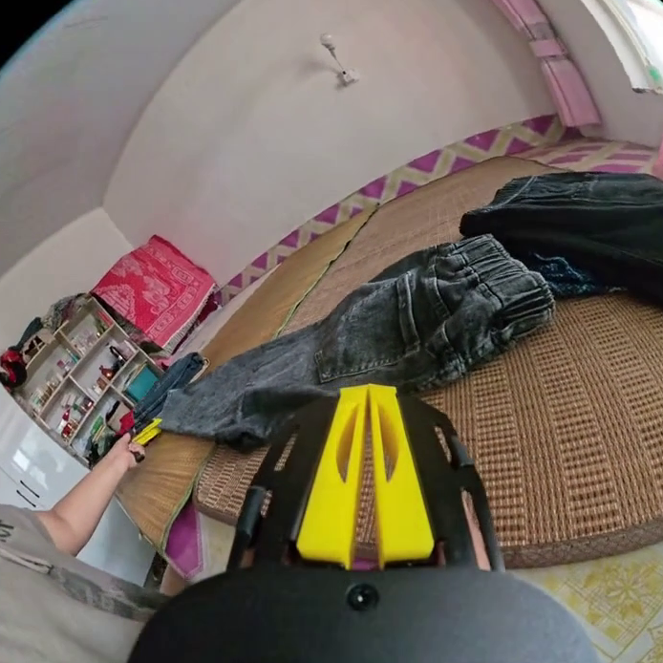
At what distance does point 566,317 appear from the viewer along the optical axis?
31.1 cm

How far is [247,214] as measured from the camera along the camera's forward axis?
8.871 feet

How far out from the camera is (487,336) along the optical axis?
1.035 ft

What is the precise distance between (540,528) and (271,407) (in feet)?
1.464

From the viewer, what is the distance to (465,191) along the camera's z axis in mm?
1063

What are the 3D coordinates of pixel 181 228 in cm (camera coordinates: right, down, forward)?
(-184.2, -131.7, 304.3)

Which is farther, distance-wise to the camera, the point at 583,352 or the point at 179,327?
the point at 179,327

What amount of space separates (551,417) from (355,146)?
2406mm

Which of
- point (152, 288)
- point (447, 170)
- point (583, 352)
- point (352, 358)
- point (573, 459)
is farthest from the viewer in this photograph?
point (152, 288)

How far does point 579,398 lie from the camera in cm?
21.5

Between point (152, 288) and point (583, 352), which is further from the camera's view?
point (152, 288)

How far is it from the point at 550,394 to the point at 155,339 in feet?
10.854

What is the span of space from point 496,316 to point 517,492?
0.695 ft

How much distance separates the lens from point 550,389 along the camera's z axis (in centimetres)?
24.9

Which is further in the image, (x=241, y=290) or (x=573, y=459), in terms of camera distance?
(x=241, y=290)

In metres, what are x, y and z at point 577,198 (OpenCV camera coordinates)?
(0.406, -0.264, 0.324)

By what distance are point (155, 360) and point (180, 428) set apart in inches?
107.17

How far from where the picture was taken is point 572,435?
0.192 meters

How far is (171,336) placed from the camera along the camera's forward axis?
283.1 centimetres

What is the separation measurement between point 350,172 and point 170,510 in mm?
2468

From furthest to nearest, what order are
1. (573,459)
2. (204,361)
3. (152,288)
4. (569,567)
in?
1. (152,288)
2. (204,361)
3. (573,459)
4. (569,567)

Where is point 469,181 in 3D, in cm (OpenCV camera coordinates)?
(68.0, -82.3, 122.2)

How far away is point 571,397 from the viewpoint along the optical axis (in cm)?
22.2
